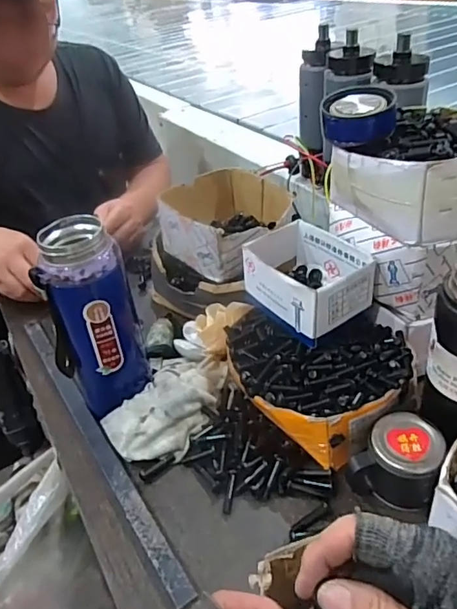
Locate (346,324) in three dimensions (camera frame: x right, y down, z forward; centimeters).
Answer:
(12.2, 2.0, 51.4)

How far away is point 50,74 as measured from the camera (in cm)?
91.7

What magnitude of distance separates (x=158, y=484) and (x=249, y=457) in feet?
0.304

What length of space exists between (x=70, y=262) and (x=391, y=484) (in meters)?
0.351

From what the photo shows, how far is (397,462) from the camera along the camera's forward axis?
0.425 meters

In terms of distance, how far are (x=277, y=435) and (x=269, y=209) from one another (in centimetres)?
34.0

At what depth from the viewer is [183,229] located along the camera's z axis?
2.066ft

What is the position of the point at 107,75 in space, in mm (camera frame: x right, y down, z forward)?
(-249, -472, 993)

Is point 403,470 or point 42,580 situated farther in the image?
point 42,580

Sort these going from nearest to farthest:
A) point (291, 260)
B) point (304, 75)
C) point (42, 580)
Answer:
point (291, 260) < point (42, 580) < point (304, 75)

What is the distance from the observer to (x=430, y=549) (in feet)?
0.840

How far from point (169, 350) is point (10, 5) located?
567 mm

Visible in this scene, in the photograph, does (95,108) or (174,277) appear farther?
(95,108)

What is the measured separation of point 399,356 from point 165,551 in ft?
0.899

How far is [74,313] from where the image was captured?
0.478 metres

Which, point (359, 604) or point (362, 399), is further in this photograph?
point (362, 399)

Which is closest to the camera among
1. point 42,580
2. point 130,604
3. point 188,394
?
point 130,604

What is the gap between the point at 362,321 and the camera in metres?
0.524

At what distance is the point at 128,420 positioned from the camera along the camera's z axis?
0.516m

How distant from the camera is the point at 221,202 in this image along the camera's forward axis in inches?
29.84

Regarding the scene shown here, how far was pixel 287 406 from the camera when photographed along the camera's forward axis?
468 mm

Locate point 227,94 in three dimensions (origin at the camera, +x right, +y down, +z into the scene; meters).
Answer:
(-0.004, -0.597, 1.372)

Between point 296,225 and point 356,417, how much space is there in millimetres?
227
